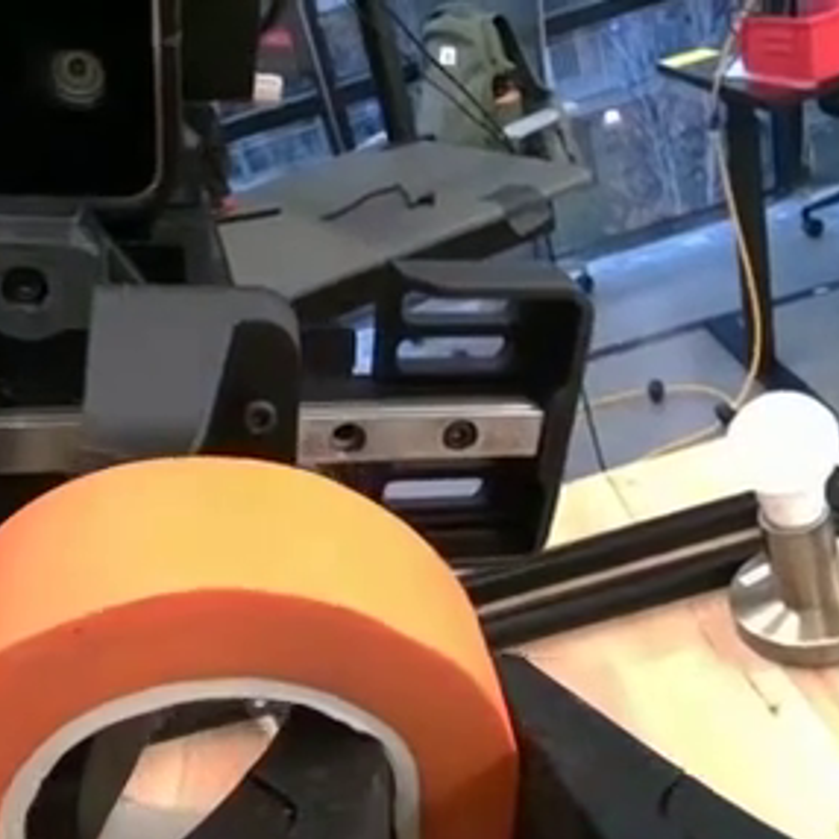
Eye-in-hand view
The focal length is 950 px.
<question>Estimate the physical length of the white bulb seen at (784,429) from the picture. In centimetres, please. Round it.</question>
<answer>8 cm</answer>
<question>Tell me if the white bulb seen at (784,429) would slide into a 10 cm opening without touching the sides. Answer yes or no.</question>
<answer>yes</answer>
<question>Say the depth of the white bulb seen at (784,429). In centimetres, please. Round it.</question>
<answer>52 cm</answer>
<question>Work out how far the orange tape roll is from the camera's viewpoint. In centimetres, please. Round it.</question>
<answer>8 cm</answer>
